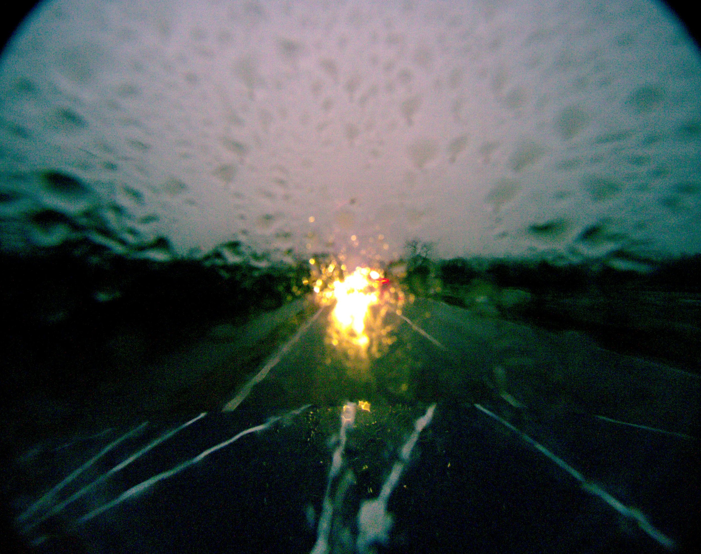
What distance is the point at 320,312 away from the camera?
12.1 meters

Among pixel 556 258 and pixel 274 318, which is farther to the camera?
pixel 556 258

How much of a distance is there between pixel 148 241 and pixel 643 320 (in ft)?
255

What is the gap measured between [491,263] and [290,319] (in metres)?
72.2

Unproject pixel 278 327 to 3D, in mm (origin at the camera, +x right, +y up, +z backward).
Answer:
(-2763, -1799, -9241)

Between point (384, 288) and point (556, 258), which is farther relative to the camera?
point (556, 258)

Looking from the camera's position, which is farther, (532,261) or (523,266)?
(523,266)

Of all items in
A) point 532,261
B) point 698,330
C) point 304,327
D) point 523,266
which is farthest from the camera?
point 523,266

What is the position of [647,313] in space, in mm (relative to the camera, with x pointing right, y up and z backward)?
(19879, -2261, -16561)

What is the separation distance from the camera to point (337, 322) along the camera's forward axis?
9.42 metres

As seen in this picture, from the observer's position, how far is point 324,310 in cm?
1265

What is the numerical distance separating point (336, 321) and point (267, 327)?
105 inches

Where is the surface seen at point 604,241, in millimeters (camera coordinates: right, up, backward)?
(37033, 5570, -36167)

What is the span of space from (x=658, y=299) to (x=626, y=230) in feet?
50.8

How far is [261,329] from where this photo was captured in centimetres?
915

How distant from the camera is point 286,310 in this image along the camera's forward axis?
14679 millimetres

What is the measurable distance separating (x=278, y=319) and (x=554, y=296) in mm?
12868

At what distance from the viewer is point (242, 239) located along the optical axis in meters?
77.3

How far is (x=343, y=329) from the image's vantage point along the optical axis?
7.86 m

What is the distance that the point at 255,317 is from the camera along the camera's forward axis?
12.3 m

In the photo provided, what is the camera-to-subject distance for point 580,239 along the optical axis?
39.0 meters

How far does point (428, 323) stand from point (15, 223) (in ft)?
117

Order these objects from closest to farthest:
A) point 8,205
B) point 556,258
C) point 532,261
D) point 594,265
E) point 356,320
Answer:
point 356,320 < point 8,205 < point 594,265 < point 556,258 < point 532,261
